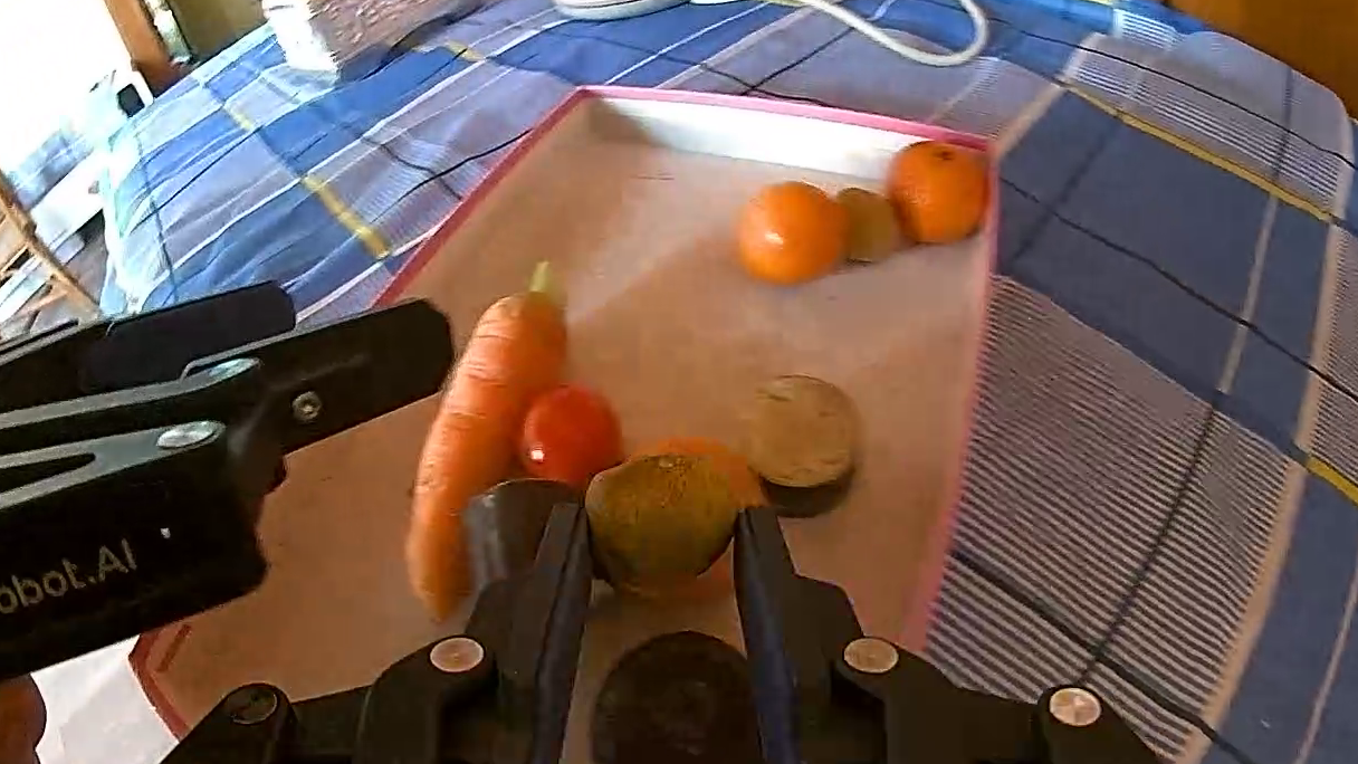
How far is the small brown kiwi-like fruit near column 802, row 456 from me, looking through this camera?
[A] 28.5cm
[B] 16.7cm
[B] 16.7cm
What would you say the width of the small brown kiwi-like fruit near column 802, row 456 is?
2.8cm
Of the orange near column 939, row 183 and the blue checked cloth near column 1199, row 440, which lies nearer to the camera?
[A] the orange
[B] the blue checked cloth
[B] the blue checked cloth
